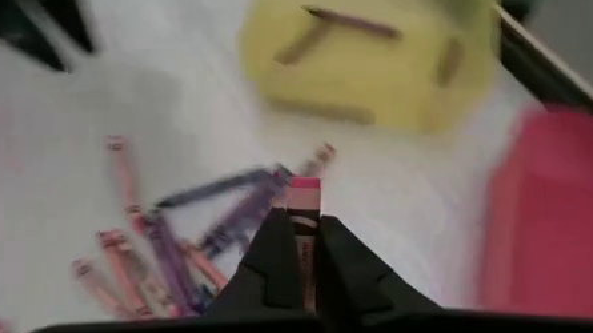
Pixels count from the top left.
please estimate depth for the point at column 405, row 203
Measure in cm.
approximately 35.1 centimeters

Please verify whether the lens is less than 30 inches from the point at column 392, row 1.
yes

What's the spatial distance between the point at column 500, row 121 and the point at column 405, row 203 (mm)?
approximately 106 millimeters

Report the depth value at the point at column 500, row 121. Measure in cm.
approximately 37.0 centimeters

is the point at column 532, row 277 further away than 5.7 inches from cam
yes

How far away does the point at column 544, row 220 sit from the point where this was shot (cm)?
approximately 32.8 centimeters

